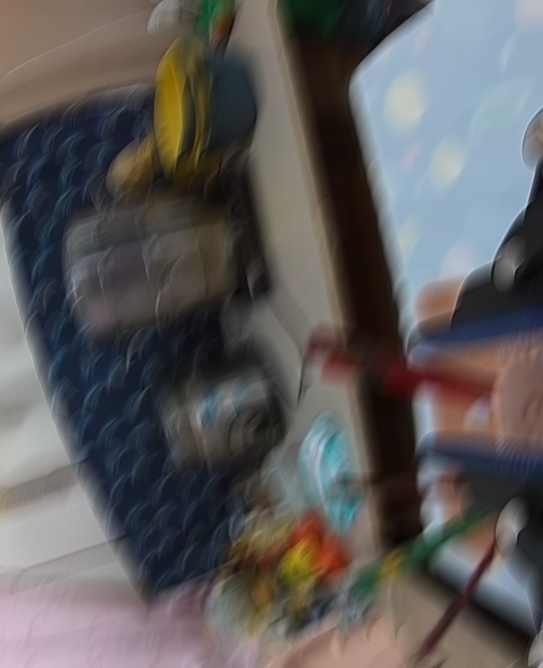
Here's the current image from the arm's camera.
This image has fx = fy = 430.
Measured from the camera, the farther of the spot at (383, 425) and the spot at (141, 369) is the spot at (141, 369).
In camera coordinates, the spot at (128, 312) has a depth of 0.78 m.
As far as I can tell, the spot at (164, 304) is 0.79 m from the camera.
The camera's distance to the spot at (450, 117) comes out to 0.35 m.
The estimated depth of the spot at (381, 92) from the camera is 0.44 m.
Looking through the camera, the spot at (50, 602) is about 1.02 m away.
